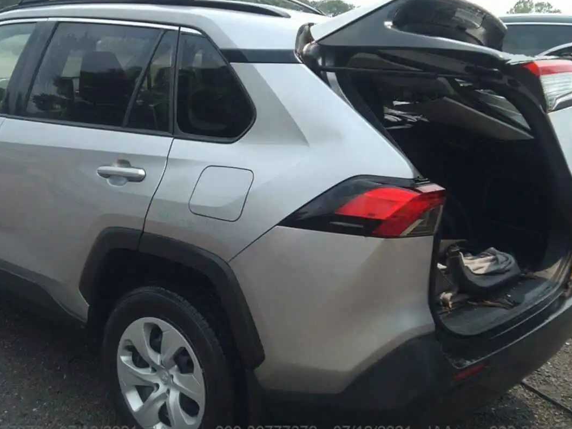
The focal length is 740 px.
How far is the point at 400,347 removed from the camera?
2374 mm

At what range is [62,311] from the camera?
323 centimetres

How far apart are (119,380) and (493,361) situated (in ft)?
4.81

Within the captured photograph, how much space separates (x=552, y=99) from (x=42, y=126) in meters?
2.10

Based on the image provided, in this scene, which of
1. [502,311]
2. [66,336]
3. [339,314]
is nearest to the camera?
[339,314]

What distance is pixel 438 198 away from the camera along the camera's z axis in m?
2.37

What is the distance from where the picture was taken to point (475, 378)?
254cm

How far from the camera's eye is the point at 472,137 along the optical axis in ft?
11.8

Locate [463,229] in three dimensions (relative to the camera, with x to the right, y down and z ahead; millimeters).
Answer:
(855, 76, 3700)

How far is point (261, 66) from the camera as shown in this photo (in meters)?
2.65

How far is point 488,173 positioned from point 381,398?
166 centimetres

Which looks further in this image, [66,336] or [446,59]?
[66,336]

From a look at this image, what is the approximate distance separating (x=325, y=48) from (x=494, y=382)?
1.29 metres

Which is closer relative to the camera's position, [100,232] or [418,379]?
[418,379]

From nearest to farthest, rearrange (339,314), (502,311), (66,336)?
1. (339,314)
2. (502,311)
3. (66,336)

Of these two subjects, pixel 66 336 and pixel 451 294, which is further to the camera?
pixel 66 336

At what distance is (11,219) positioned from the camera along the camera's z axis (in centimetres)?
334

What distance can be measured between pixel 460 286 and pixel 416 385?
642mm

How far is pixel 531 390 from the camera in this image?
3.75m

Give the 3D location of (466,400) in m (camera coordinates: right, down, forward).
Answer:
(0.60, 0.63, 2.55)

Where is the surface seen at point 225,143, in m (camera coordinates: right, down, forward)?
(-0.22, -0.26, 2.65)

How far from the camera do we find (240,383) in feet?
8.72

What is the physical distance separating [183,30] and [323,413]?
5.11 ft
